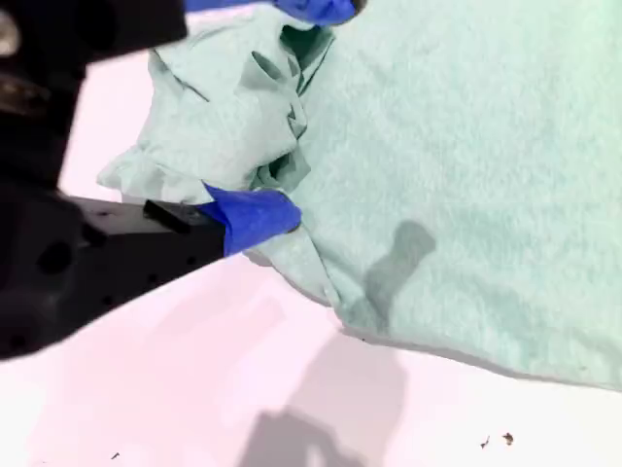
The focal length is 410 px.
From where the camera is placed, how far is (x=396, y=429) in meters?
0.14

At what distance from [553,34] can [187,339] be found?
201 millimetres

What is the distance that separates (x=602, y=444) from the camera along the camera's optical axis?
114 millimetres

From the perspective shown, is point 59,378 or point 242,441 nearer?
point 242,441

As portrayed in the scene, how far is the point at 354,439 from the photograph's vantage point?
0.476ft

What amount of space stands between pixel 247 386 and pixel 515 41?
17.5 cm

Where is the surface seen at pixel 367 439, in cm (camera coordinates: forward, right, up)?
(14.3, 1.2, -7.9)

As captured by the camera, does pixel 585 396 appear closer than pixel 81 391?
Yes

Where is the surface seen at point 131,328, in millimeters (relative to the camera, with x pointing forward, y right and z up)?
(216, -102, -58)

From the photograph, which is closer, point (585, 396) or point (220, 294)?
point (585, 396)

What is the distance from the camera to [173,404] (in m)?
0.19

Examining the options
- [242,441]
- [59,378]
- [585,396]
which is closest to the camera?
[585,396]

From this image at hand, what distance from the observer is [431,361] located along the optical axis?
14.1 centimetres

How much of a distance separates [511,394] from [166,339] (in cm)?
15.2

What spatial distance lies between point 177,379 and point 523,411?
0.14 m

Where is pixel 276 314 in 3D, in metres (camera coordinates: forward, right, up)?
(0.175, -0.024, -0.041)

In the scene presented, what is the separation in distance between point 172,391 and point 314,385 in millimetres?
73

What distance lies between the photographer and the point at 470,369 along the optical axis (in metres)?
0.13

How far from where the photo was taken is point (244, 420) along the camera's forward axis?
6.58 inches

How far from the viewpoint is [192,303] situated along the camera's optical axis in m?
0.20

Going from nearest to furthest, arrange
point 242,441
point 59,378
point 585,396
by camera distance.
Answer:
point 585,396 < point 242,441 < point 59,378

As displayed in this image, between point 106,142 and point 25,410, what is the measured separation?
179mm

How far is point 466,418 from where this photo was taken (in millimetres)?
131
